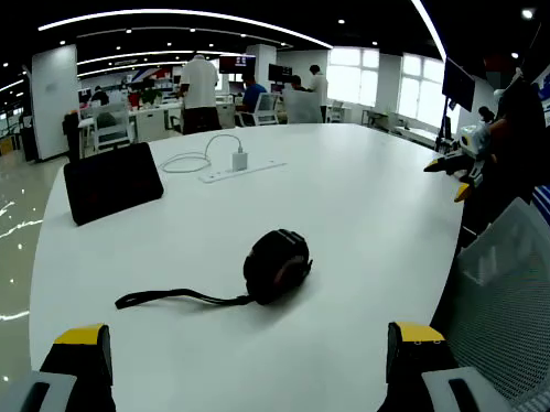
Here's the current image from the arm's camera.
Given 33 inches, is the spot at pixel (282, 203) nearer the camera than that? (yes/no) Yes.
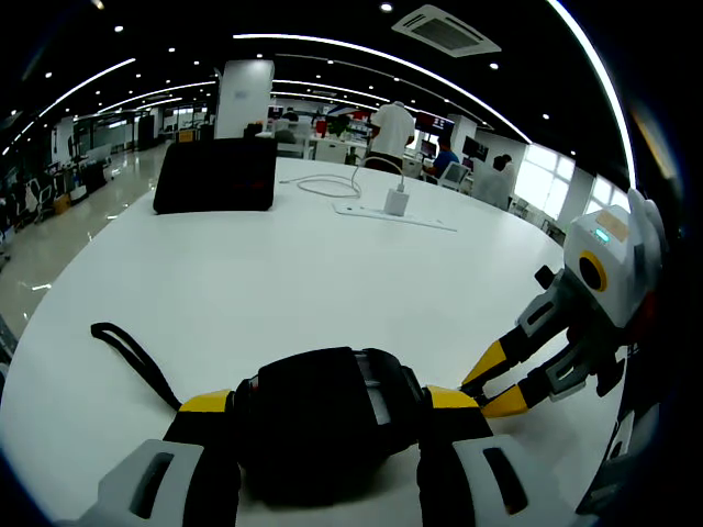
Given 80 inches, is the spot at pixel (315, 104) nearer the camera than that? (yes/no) No.
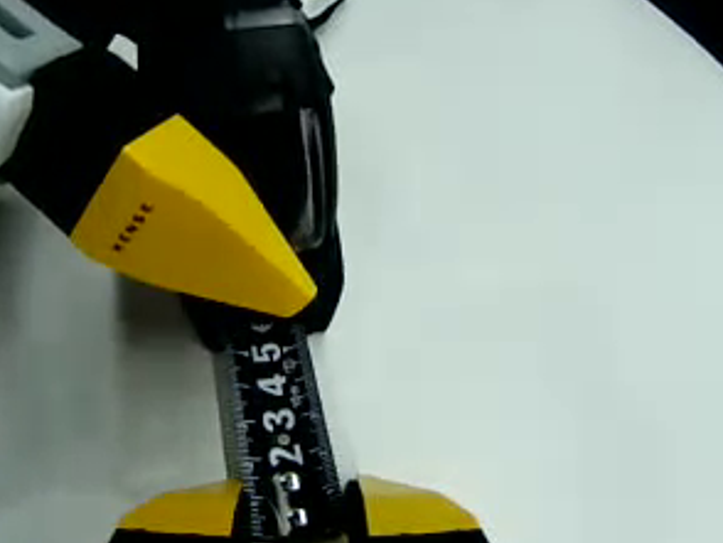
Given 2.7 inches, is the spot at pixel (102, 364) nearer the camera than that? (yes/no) No.
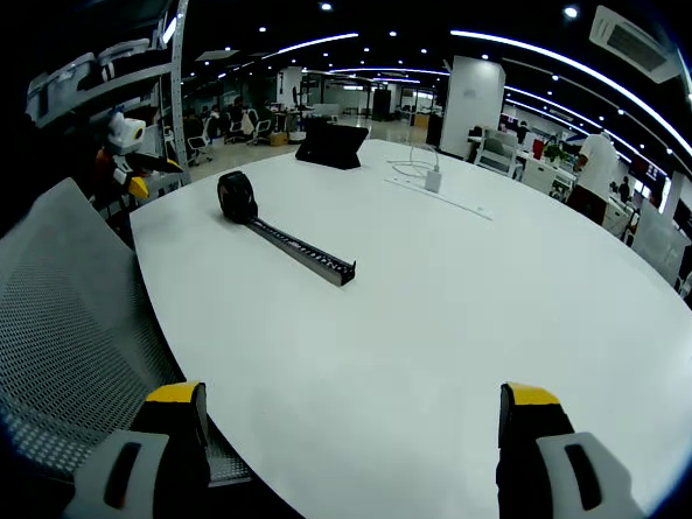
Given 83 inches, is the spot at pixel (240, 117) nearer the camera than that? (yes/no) No.
